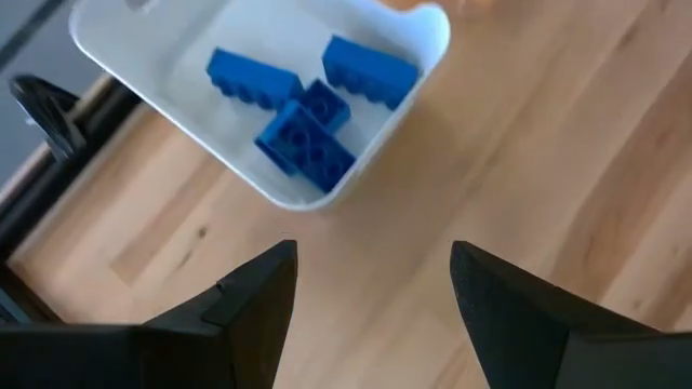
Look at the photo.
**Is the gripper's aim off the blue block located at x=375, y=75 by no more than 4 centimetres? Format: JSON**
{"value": false}

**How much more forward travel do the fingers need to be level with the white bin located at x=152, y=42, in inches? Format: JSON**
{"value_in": 7.3}

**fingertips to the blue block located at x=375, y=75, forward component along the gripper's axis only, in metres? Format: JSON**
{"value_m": 0.149}

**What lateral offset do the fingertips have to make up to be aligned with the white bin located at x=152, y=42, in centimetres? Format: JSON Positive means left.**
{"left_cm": 15.6}

